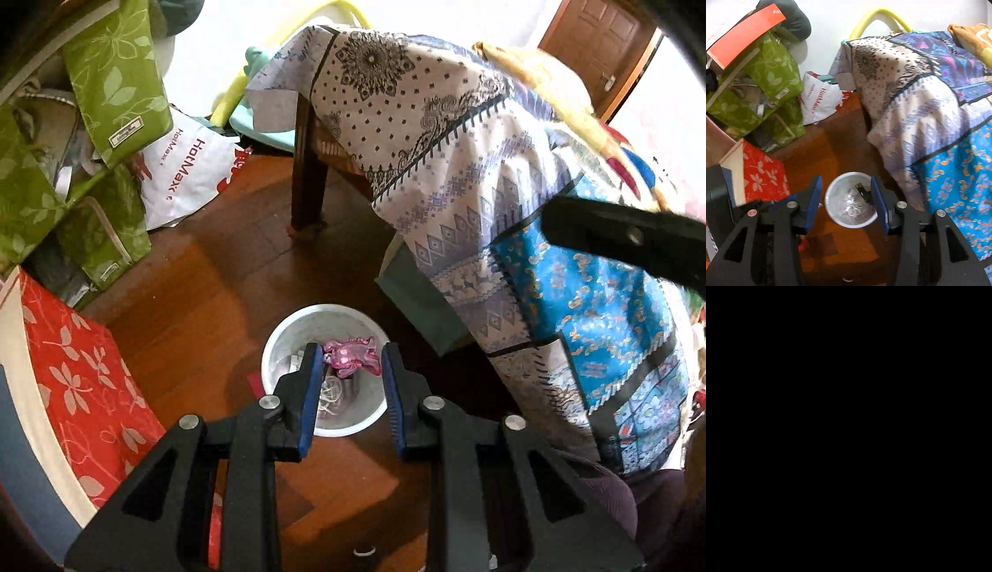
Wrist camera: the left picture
Operator: In this picture, how far from the camera is the white HotMax bag at <190, 172> (cm)?
Robot: 53.5 centimeters
Operator: Which would the camera see as farther away: the spot at <164, 379> or the spot at <228, 178>?
Robot: the spot at <228, 178>
Operator: Could you work out the distance between the white HotMax bag at <190, 172> and the spot at <142, 234> (cm)?
Robot: 19.7 centimeters
